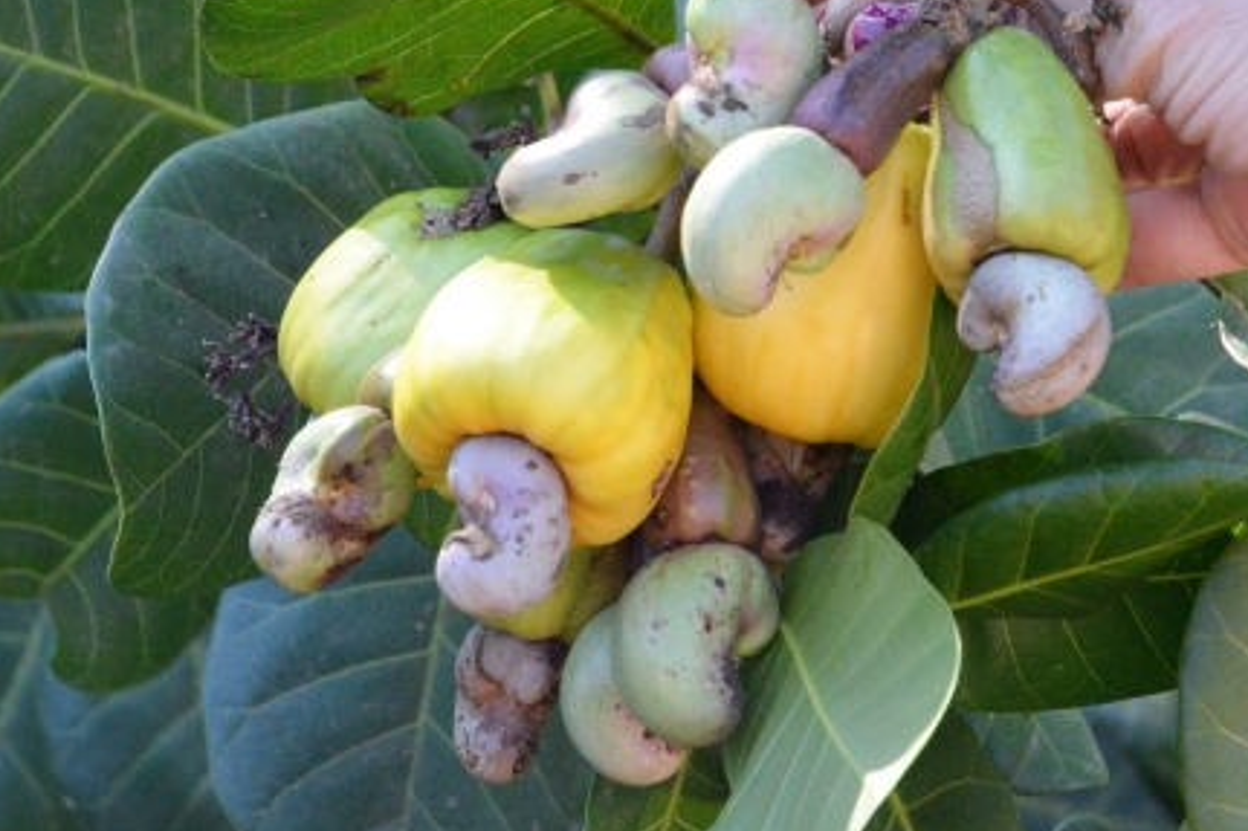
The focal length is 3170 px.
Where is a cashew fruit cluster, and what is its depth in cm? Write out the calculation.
Location: (693, 337)
Endpoints: (293, 589), (1023, 33)
Size in pixels = √((1023 - 293)² + (589 - 33)²) = 918 px
True size ≈ 17.5 cm
Distance = focal length × true size / size in pixels = 3170 × 17.5 / 918 = 60.4 cm
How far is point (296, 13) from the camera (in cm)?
62.3
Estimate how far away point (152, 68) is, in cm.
75.5
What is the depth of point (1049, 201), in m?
0.593
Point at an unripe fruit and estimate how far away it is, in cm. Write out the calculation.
Location: (835, 325)
Endpoints: (760, 427), (928, 131)
Size in pixels = √((928 - 760)² + (427 - 131)²) = 340 px
True size ≈ 6.7 cm
Distance = focal length × true size / size in pixels = 3170 × 6.7 / 340 = 62.5 cm
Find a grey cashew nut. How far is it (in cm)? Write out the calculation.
Location: (693, 638)
Endpoints: (661, 736), (722, 545)
Size in pixels = √((722 - 661)² + (736 - 545)²) = 201 px
True size ≈ 3.8 cm
Distance = focal length × true size / size in pixels = 3170 × 3.8 / 201 = 59.9 cm
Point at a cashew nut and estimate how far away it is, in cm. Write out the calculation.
Location: (502, 528)
Endpoints: (496, 618), (511, 435)
Size in pixels = √((511 - 496)² + (618 - 435)²) = 184 px
True size ≈ 3.3 cm
Distance = focal length × true size / size in pixels = 3170 × 3.3 / 184 = 56.9 cm
